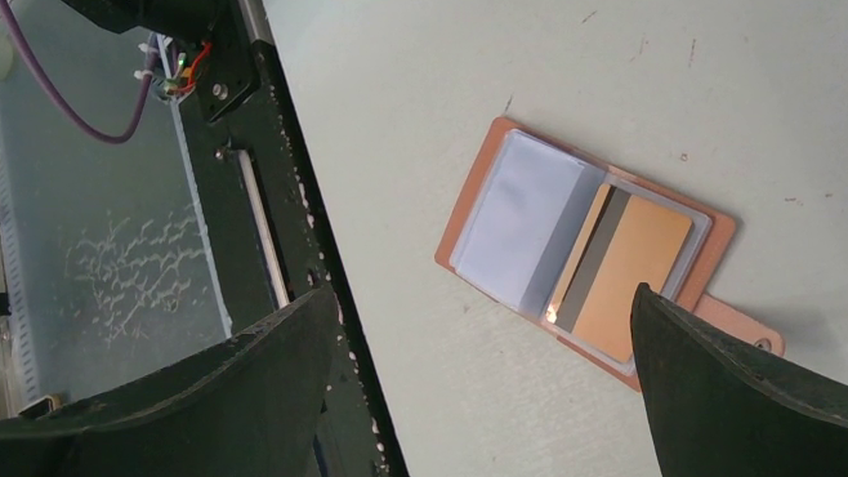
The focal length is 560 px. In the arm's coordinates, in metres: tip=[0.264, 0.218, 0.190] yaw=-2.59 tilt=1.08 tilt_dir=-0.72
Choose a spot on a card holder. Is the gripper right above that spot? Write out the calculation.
Card holder: pixel (568, 231)
Spot straight below the gripper: (641, 299)
Gap right in the picture ≈ -0.037 m
Gap up in the picture ≈ 0.039 m
Picture right, in the arm's axes = (cos(yaw), sin(yaw)) = (cos(-2.59), sin(-2.59)) = (-0.852, -0.524)
Picture up, in the arm's axes = (-sin(yaw), cos(yaw)) = (0.524, -0.852)
Move = gap right × picture right + gap up × picture up = -0.037 × (-0.852, -0.524) + 0.039 × (0.524, -0.852) = (0.052, -0.014) m
New position = tip + move = (0.264, 0.218) + (0.052, -0.014) = (0.316, 0.204) m
Length of the move = √(0.052² + (-0.014)²) = 0.054 m
Lined up (within 0.02 m)? 0.054 ≥ 0.02, so no
